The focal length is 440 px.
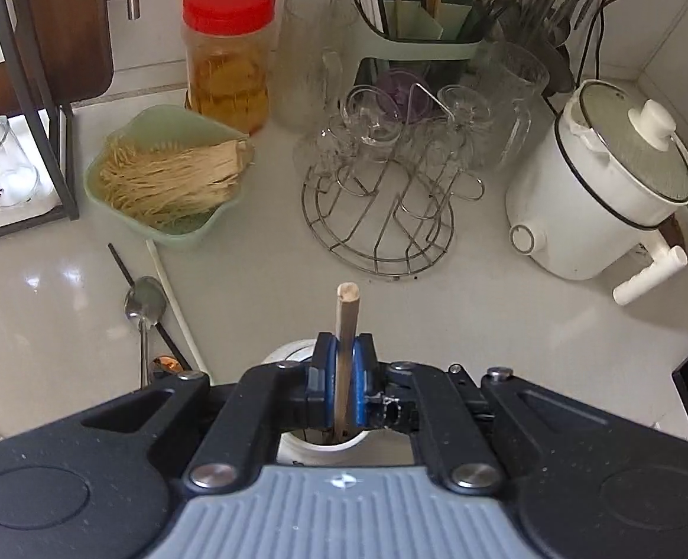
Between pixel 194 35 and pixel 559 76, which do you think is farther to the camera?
pixel 559 76

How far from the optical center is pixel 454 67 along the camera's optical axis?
0.458 m

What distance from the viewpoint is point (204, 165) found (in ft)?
1.160

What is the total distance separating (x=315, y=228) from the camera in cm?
44.7

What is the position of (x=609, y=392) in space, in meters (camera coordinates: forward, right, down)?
(0.435, 0.304, 0.137)

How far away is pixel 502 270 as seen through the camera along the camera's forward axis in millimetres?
477

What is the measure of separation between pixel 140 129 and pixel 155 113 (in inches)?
0.88

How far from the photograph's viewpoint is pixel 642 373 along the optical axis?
458mm

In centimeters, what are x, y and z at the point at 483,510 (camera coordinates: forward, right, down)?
(5.5, 2.0, 3.3)

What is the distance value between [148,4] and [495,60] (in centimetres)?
38.4

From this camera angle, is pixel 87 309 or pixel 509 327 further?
pixel 509 327

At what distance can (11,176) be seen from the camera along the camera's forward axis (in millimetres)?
355

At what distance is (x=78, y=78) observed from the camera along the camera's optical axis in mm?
336

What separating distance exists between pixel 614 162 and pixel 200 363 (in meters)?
0.407

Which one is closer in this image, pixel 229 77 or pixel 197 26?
pixel 197 26

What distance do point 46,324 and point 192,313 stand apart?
0.143m

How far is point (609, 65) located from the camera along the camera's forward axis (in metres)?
0.741

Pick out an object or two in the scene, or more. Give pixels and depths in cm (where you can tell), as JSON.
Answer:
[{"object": "white chopstick", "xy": [172, 296], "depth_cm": 37.9}, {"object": "metal spoon", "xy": [145, 307], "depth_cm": 36.8}, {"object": "wooden chopstick", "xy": [346, 310]}, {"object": "red-lidded jar", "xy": [229, 52], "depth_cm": 37.3}, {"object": "green utensil holder", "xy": [416, 30], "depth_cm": 43.1}, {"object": "white ceramic jar", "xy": [323, 444]}]
